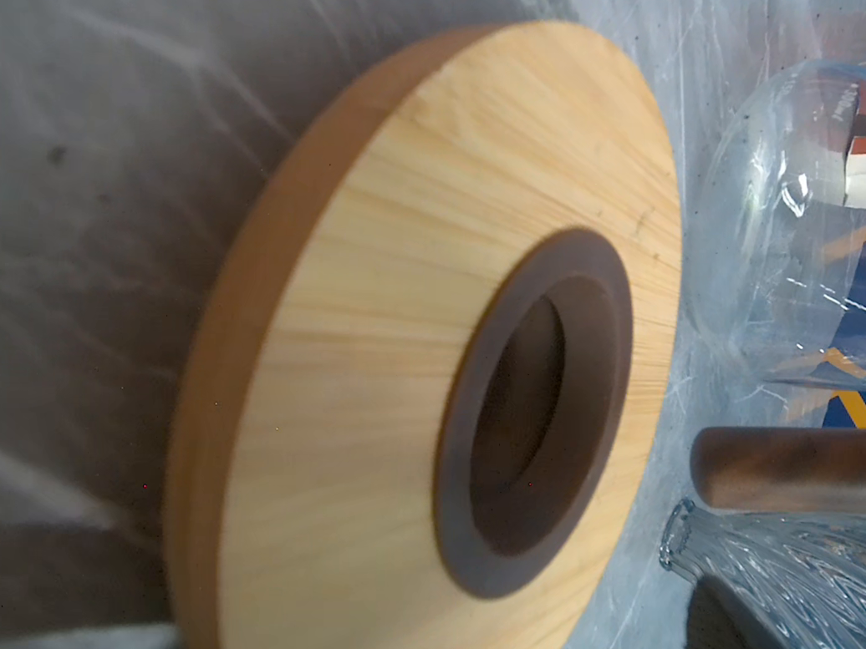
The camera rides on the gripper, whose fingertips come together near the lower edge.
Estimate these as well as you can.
Along the gripper's pointing direction, how far is the fingertip plane from the wooden disc (cm)? Digits only.
=> 0.8
Which direction along the image's vertical axis must the gripper shift to point at the wooden disc?
=> up
